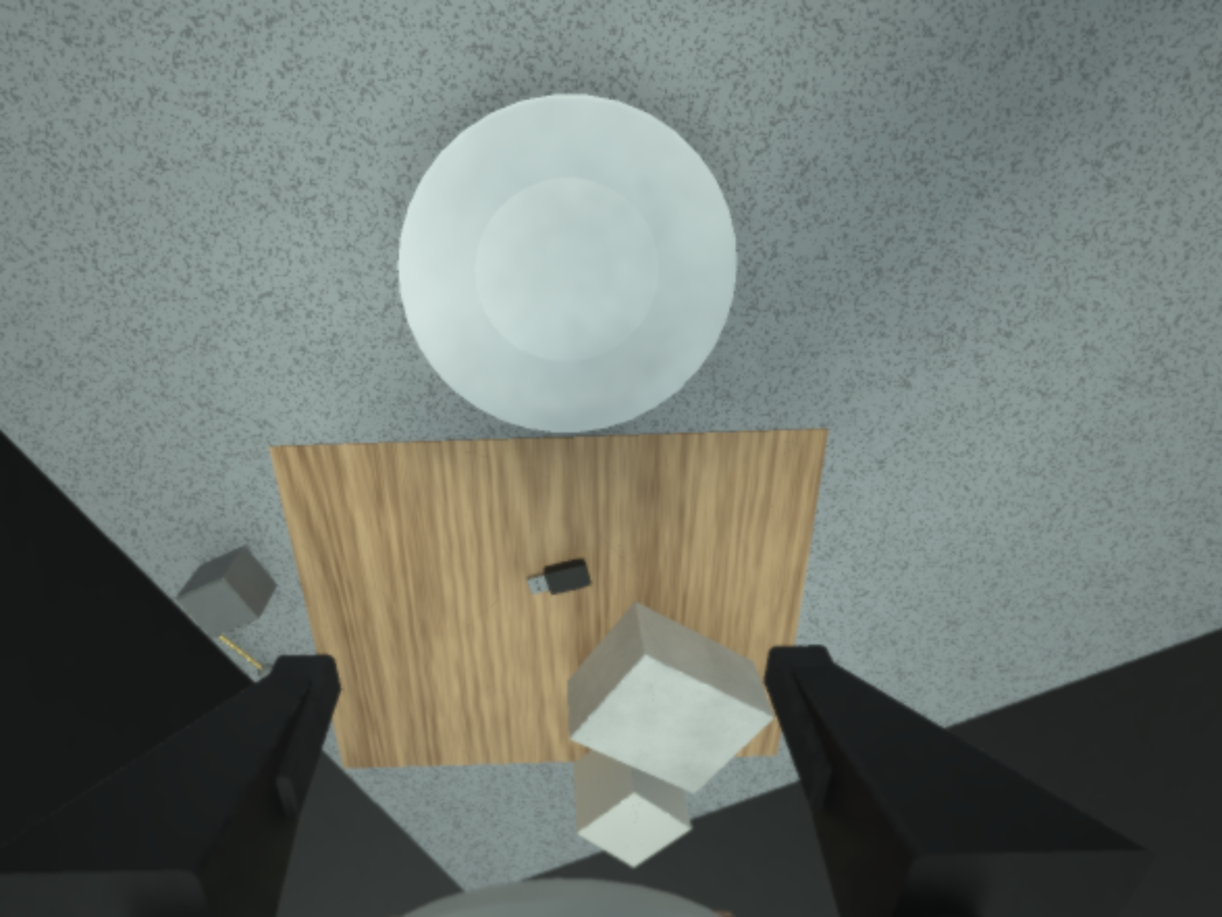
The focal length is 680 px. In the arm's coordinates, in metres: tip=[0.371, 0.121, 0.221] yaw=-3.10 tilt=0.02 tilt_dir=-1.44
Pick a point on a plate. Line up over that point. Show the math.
Plate: at (568, 263)
Going straight down, the gripper lands at: (547, 294)
Error right in the image ≈ 0.011 m
Error up in the image ≈ 0.017 m
Image right, in the arm's axes = (cos(yaw), sin(yaw)) = (cos(-3.10), sin(-3.10)) = (-0.999, -0.042)
Image up, in the arm's axes = (-sin(yaw), cos(yaw)) = (0.042, -0.999)
Move = error right × image right + error up × image up = 0.011 × (-0.999, -0.042) + 0.017 × (0.042, -0.999) = (-0.010, -0.017) m
Target = tip + move = (0.371, 0.121) + (-0.010, -0.017) = (0.361, 0.104) m
Length of the move = √((-0.010)² + (-0.017)²) = 0.01972 m
Lined up to begin with (within 0.02 m)? 0.01972 < 0.02, so yes
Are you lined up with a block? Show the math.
Block: at (227, 591)
Going straight down, the gripper lands at: (547, 294)
Error right in the image ≈ -0.190 m
Error up in the image ≈ -0.164 m
Image right, in the arm's axes = (cos(yaw), sin(yaw)) = (cos(-3.10), sin(-3.10)) = (-0.999, -0.042)
Image up, in the arm's axes = (-sin(yaw), cos(yaw)) = (0.042, -0.999)
Move = error right × image right + error up × image up = -0.190 × (-0.999, -0.042) + (-0.164) × (0.042, -0.999) = (0.183, 0.172) m
Target = tip + move = (0.371, 0.121) + (0.183, 0.172) = (0.554, 0.293) m
Length of the move = √(0.183² + 0.172²) = 0.251 m
Lined up (within 0.02 m)? 0.251 ≥ 0.02, so no
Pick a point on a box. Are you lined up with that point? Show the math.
Box: at (666, 699)
Going straight down, the gripper lands at: (547, 294)
Error right in the image ≈ 0.068 m
Error up in the image ≈ -0.240 m
Image right, in the arm's axes = (cos(yaw), sin(yaw)) = (cos(-3.10), sin(-3.10)) = (-0.999, -0.042)
Image up, in the arm's axes = (-sin(yaw), cos(yaw)) = (0.042, -0.999)
Move = error right × image right + error up × image up = 0.068 × (-0.999, -0.042) + (-0.240) × (0.042, -0.999) = (-0.078, 0.237) m
Target = tip + move = (0.371, 0.121) + (-0.078, 0.237) = (0.293, 0.358) m
Length of the move = √((-0.078)² + 0.237²) = 0.250 m
Lined up (within 0.02 m)? 0.250 ≥ 0.02, so no
